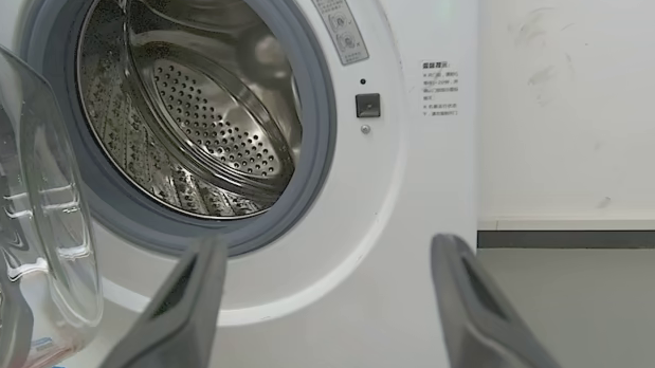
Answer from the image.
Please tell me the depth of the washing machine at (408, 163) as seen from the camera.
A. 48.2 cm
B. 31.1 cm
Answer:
A.
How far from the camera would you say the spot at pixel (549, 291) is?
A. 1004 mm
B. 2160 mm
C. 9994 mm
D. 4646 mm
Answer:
A.
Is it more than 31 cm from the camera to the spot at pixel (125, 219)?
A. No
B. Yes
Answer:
B.
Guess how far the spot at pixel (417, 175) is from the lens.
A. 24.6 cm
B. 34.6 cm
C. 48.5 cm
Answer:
C.
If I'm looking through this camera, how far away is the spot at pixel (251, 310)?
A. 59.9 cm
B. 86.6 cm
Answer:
A.
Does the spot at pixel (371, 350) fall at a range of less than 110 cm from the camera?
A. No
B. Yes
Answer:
B.
